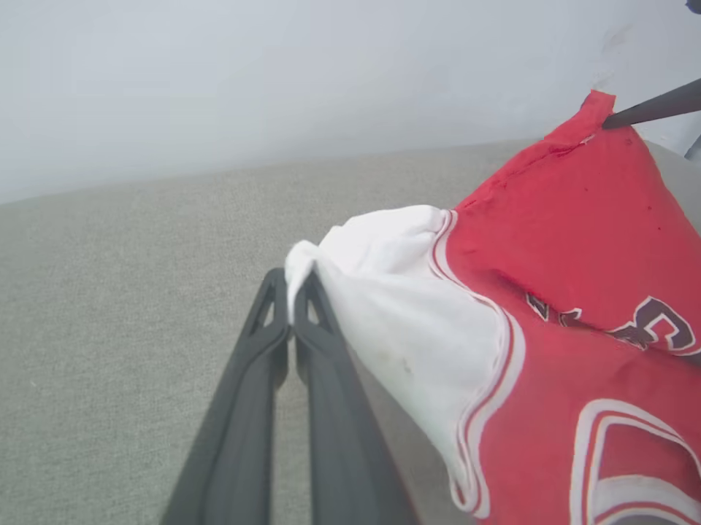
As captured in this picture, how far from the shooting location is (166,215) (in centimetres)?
37.3

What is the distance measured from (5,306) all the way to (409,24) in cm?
63.5

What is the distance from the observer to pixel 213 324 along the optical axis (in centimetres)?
28.0

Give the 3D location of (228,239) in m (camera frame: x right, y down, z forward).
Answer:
(-0.122, -0.024, 0.348)

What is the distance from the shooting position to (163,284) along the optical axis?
302 millimetres

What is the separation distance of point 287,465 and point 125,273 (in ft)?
0.720

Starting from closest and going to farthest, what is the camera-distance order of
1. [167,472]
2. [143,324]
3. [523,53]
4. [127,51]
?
[167,472] < [143,324] < [127,51] < [523,53]

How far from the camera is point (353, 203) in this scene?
0.406 metres

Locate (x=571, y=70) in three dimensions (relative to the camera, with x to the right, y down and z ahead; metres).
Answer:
(0.435, -0.381, 0.726)

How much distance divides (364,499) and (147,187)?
466mm

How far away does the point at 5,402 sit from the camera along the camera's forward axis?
0.222 metres

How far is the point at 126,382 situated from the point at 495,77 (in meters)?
0.746

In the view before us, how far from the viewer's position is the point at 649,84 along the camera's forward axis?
0.830m

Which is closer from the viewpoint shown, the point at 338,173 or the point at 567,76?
the point at 338,173

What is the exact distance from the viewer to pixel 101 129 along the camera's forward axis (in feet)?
1.646

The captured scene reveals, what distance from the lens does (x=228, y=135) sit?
576mm

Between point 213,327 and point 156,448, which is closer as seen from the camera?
point 156,448

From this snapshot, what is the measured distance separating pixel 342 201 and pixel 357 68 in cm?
29.7

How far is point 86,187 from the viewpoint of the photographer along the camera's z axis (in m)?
0.552

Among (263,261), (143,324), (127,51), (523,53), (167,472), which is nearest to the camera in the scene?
(167,472)

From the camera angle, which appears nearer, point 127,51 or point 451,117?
point 127,51

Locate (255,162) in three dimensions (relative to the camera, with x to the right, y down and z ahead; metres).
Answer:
(-0.171, -0.181, 0.627)

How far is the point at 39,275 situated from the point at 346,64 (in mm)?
511
